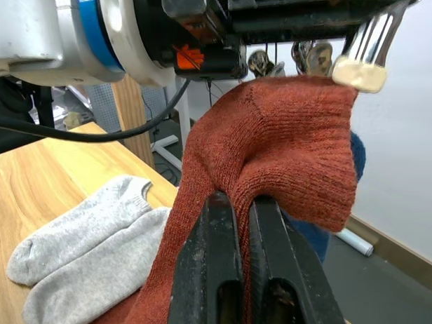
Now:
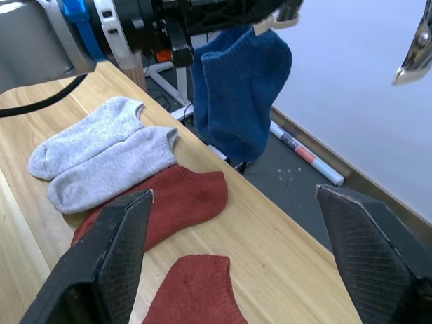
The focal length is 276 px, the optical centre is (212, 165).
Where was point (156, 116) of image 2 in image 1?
[166, 194]
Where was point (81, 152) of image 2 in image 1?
[75, 245]
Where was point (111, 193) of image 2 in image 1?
[108, 302]
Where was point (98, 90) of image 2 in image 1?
[100, 169]
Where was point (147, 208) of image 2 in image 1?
on the gripper
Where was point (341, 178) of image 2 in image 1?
[369, 246]
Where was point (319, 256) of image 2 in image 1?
out of view
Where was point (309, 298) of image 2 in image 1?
out of view
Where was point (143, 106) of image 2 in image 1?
[150, 184]
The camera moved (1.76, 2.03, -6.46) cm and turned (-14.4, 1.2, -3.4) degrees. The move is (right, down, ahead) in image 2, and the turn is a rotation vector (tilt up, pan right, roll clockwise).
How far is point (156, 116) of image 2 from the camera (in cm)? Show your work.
Same point in image 1: (166, 194)
Lens distortion: small
Corrected for the turn = (166, 194) rotated by (14.4, -1.2, 3.4) degrees = (160, 121)
Shift in y = 121 - 116 = 5 px, too small to triangulate
Depth by eye ≈ 45.5 cm
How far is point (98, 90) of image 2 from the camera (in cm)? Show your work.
Same point in image 1: (100, 169)
Lens distortion: small
Corrected for the turn = (100, 169) rotated by (14.4, -1.2, 3.4) degrees = (92, 91)
Shift in x = 92 - 98 = -6 px, too small to triangulate
Depth by eye ≈ 49.8 cm
